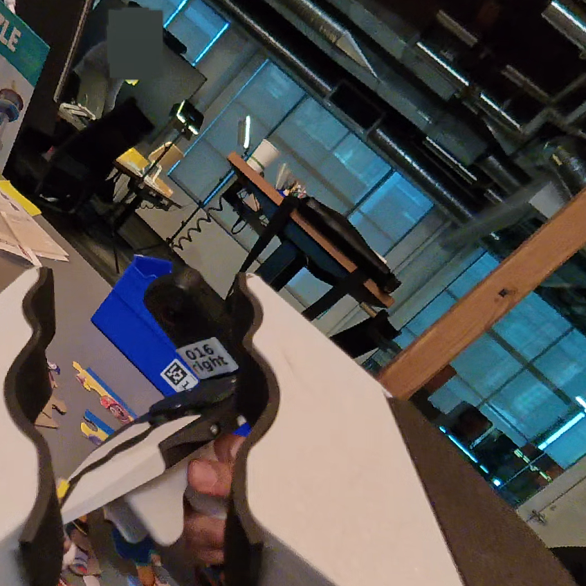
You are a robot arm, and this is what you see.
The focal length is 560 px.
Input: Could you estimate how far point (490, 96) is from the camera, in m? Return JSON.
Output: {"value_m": 4.850}
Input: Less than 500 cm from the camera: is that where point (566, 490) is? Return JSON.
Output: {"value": true}
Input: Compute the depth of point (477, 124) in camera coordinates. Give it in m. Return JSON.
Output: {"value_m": 5.349}
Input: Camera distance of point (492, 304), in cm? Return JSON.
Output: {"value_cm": 312.3}
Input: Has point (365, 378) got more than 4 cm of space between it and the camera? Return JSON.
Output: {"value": true}
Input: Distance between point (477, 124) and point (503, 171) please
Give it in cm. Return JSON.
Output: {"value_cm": 45.6}
